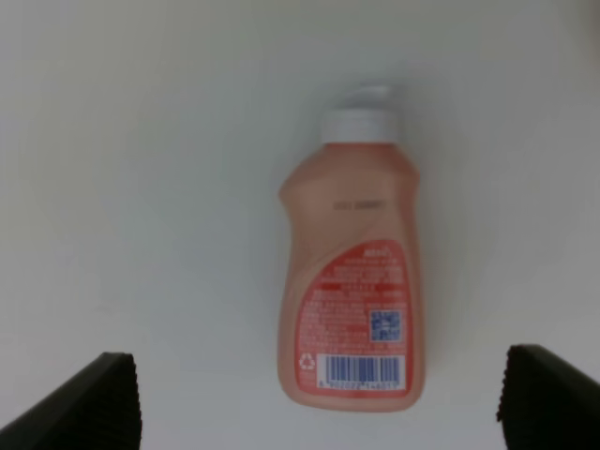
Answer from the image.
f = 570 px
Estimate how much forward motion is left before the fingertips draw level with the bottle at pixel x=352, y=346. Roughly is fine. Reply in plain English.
The bottle is 7 centimeters ahead.
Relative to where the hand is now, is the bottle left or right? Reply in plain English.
Should be right.
